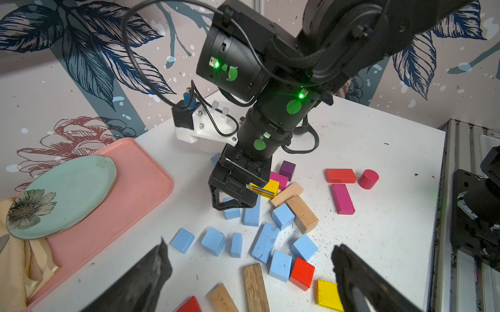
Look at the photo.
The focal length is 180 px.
Operator: Which one, the light blue block at (264, 245) or the red block at (337, 176), is farther from the gripper's fingertips?
(a) the light blue block
(b) the red block
Robot: (b) the red block
Operator: The pink tray at (143, 185) stays put; if you carried the red block at (337, 176) there, would you move it right or left across the image?
(a) left
(b) right
Robot: (a) left
Operator: Compared with the pink tray at (143, 185), is the light blue block at (264, 245) down or up in the picture?
(a) up
(b) down
Robot: (b) down
